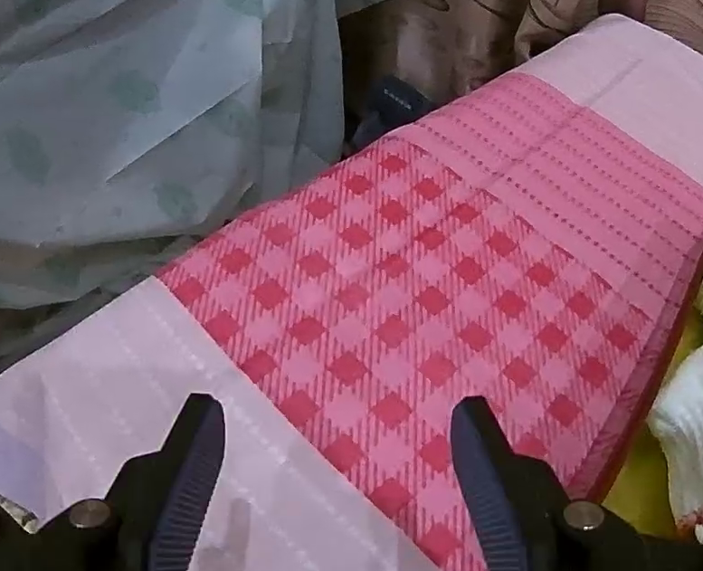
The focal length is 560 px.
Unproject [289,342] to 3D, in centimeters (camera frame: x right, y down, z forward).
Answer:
(-2.6, 2.4, 23.5)

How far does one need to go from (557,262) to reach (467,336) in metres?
0.069

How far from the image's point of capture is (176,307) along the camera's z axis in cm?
24.3

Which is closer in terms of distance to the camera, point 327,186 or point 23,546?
point 23,546

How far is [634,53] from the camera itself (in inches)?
16.37

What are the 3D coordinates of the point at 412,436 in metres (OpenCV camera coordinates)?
(0.024, 0.060, 0.212)

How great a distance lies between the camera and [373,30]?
2.580 ft

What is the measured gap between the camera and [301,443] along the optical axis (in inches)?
8.22

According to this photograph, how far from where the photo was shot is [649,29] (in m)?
0.452

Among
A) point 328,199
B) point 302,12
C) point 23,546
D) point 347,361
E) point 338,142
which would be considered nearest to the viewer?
point 23,546

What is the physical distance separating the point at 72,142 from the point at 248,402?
1.632 feet

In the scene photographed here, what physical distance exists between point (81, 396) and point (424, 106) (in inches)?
26.12

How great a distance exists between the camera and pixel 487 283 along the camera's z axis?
259 mm

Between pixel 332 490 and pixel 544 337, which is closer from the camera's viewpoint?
pixel 332 490

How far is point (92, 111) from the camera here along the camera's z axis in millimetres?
570

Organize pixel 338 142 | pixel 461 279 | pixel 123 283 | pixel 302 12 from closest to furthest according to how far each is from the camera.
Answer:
pixel 461 279
pixel 302 12
pixel 123 283
pixel 338 142

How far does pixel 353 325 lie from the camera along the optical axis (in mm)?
242

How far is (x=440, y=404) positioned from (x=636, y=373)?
0.319ft

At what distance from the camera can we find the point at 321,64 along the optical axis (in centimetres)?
75.7

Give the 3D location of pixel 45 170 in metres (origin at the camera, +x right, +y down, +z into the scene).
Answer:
(-0.353, -0.129, 0.562)

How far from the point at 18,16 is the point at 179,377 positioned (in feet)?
1.562

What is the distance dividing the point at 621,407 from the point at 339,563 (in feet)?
0.448
